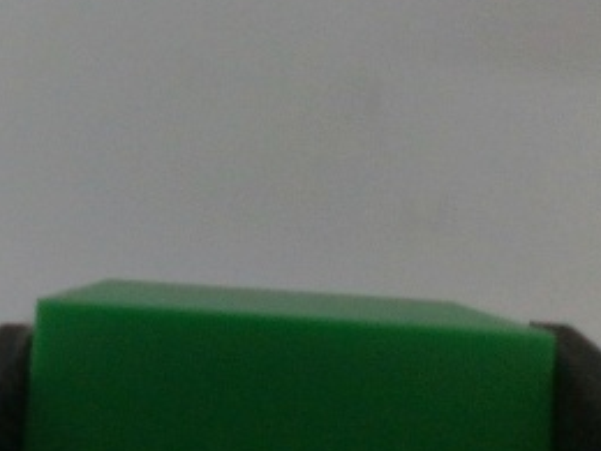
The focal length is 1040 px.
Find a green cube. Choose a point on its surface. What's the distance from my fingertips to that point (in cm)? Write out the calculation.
Where the fingertips would meet: at (275, 399), depth ≈ 11.9 cm
Green cube: at (250, 412), depth ≈ 10.5 cm
Forward = object depth - fingertip depth = 10.5 - 11.9 = -1.4 cm
Right of the fingertips ≈ -0.3 cm
Down from the fingertips ≈ -0.2 cm
Distance = sqrt(forward^2 + right^2 + down^2) = sqrt((-1.4)^2 + (-0.3)^2 + (-0.2)^2) = 1.4 cm
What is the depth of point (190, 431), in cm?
10.4
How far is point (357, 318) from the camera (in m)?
0.107
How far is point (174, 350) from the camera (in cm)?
10.6
